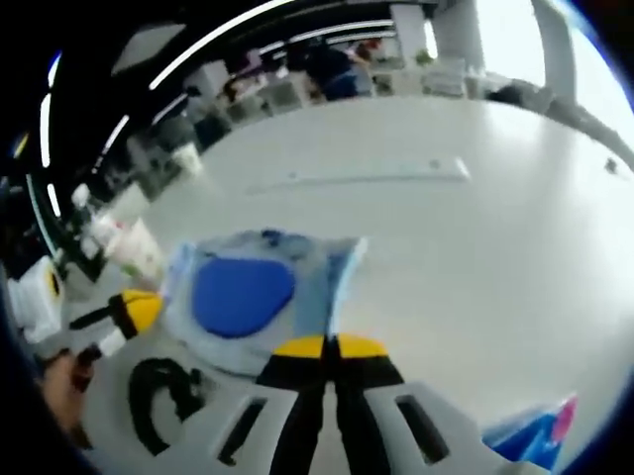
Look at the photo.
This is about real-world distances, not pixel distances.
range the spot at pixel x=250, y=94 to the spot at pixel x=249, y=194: 258.4 centimetres
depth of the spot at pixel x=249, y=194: 29.1 centimetres
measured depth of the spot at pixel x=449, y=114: 38.0 centimetres
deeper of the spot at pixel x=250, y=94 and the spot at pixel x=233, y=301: The spot at pixel x=250, y=94
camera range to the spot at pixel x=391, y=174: 23.9 centimetres
